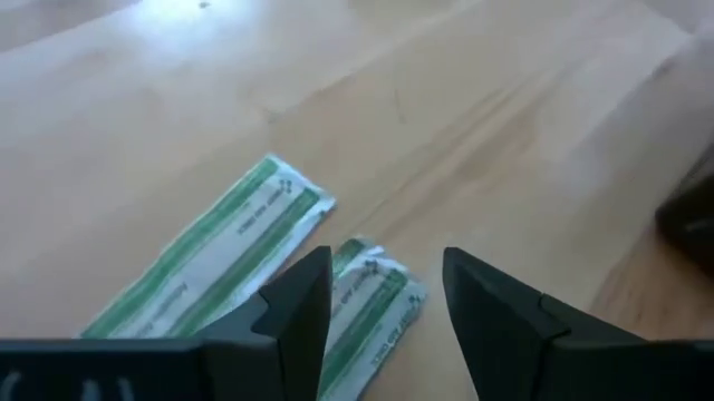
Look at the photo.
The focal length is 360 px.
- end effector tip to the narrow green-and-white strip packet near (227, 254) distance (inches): 2.1
